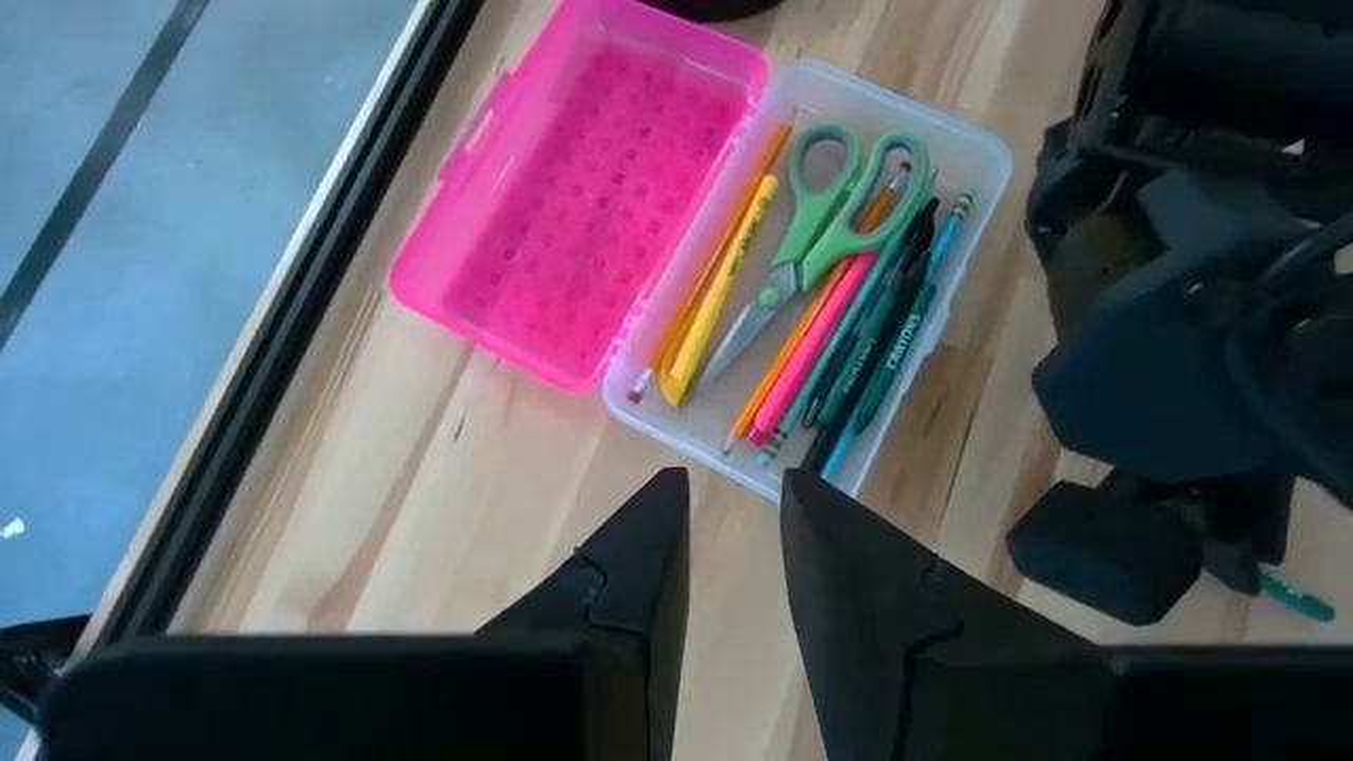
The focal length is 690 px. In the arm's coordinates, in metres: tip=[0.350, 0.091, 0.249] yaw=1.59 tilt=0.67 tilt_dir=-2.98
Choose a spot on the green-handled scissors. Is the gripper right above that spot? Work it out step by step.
Green-handled scissors: at (814, 216)
Going straight down, the gripper lands at: (760, 572)
Error right in the image ≈ 0.036 m
Error up in the image ≈ 0.181 m
Image right, in the arm's axes = (cos(yaw), sin(yaw)) = (cos(1.59), sin(1.59)) = (-0.019, 1.000)
Image up, in the arm's axes = (-sin(yaw), cos(yaw)) = (-1.000, -0.019)
Move = error right * image right + error up * image up = 0.036 * (-0.019, 1.000) + 0.181 * (-1.000, -0.019) = (-0.182, 0.033) m
New position = tip + move = (0.350, 0.091) + (-0.182, 0.033) = (0.168, 0.124) m
Length of the move = sqrt((-0.182)^2 + 0.033^2) = 0.185 m
Lined up (within 0.02 m)? 0.185 >= 0.02, so no
